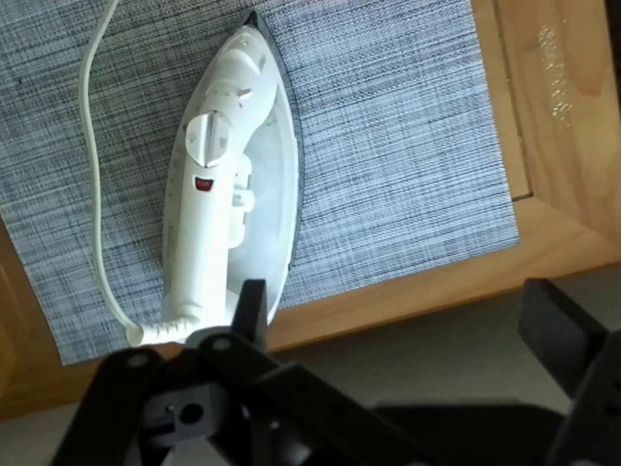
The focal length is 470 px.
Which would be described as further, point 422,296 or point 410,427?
point 422,296

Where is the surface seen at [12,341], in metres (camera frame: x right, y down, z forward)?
(-0.292, 0.106, 0.462)

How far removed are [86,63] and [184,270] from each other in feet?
0.694

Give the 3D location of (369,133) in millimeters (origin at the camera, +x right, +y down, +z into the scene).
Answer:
(50, -84, 403)

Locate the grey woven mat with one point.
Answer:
(394, 149)

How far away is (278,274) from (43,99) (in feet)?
0.819

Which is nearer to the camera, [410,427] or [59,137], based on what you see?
[410,427]

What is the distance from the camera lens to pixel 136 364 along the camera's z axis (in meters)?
0.104

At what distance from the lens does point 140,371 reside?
0.337 feet

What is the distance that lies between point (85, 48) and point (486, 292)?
1.330 ft

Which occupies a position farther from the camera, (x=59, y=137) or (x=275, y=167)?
(x=59, y=137)

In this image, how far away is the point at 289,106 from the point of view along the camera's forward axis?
14.78 inches

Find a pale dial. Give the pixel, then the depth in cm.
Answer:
(207, 138), 28.6 cm

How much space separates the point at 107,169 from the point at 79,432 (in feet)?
1.215

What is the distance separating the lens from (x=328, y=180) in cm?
41.5

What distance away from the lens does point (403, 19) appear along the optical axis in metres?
0.381

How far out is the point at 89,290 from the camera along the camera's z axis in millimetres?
447

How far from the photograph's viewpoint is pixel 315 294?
44.0cm

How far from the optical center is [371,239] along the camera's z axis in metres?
0.426
